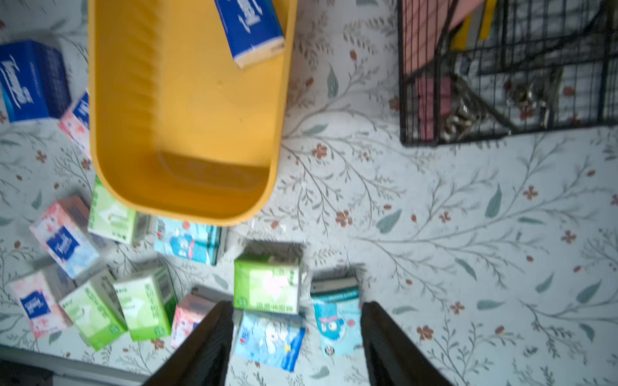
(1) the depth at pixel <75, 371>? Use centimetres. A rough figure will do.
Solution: 31 centimetres.
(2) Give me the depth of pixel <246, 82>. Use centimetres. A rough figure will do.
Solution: 23 centimetres.
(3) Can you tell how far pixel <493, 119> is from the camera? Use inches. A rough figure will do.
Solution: 8 inches.
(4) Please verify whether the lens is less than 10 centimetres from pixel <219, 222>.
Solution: No.
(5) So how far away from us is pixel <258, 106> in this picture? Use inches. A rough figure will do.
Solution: 9 inches.
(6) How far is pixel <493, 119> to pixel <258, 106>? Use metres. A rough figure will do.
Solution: 0.23 metres.
